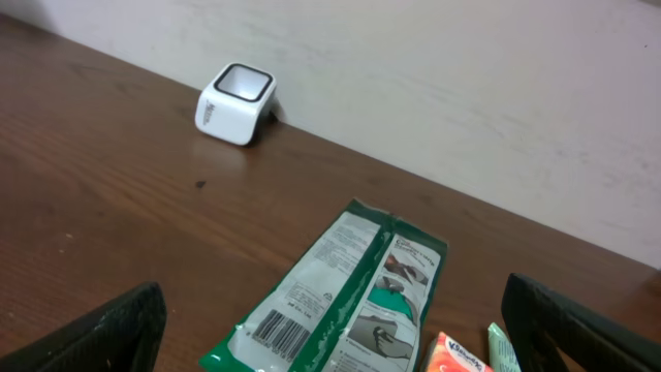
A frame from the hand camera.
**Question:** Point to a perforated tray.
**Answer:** Not in the image

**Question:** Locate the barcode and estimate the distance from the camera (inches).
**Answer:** (x=276, y=331), 10.0 inches

